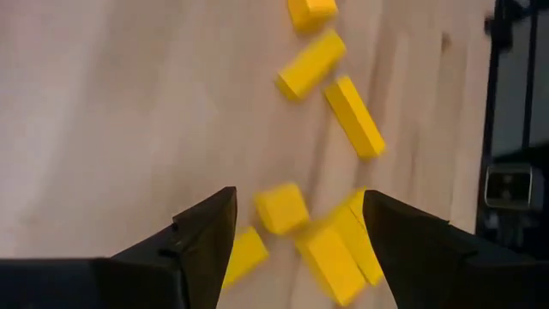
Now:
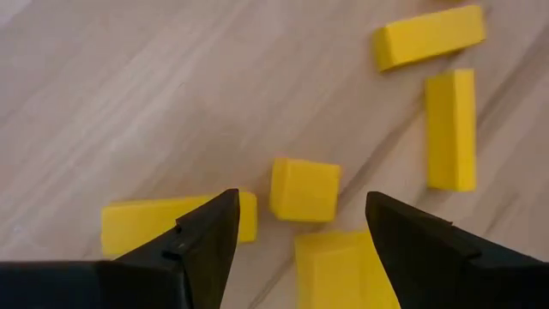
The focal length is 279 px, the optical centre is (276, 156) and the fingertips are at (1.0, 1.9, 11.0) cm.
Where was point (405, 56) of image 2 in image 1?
[300, 87]
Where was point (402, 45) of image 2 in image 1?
[296, 81]
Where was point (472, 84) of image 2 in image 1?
[352, 86]
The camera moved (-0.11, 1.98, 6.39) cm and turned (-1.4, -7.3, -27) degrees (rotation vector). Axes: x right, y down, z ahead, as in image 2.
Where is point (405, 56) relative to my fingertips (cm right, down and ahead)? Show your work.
Same point in image 1: (300, 87)
Lens distortion: small
With the camera's turn undone = (300, 87) rotated by (1.4, 7.3, 27) degrees = (367, 106)
Parallax in y = 106 − 56 = 50 px
Pixels from centre = 106 − 156 = -50 px
Depth = (focal length × move down − pixels from centre × move ahead) ÷ parallax = (279 × 1.98 − (-50) × 6.39) ÷ 50 = (552.42 − (-319.5)) ÷ 50 = 871.92 ÷ 50 = 17.4 cm
Right of the camera ≈ 8.1 cm
Down from the camera ≈ -6.4 cm
From the fingertips = (right, down, depth) − fingertips = (8.1, -6.4, 17.4) − (1.0, 1.9, 11.0) = (7.1, -8.3, 6.4) cm
Between the fingers? no
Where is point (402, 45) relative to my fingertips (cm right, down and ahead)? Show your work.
Same point in image 1: (296, 81)
Lens distortion: small
With the camera's turn undone = (296, 81) rotated by (1.4, 7.3, 27) degrees = (366, 98)
Parallax in y = 98 − 45 = 53 px
Pixels from centre = 98 − 156 = -58 px
Depth = (focal length × move down − pixels from centre × move ahead) ÷ parallax = (279 × 1.98 − (-58) × 6.39) ÷ 53 = (552.42 − (-370.62)) ÷ 53 = 923.04 ÷ 53 = 17.4 cm
Right of the camera ≈ 7.9 cm
Down from the camera ≈ -7.1 cm
From the fingertips = (right, down, depth) − fingertips = (7.9, -7.1, 17.4) − (1.0, 1.9, 11.0) = (6.9, -9.0, 6.4) cm
Between the fingers? no
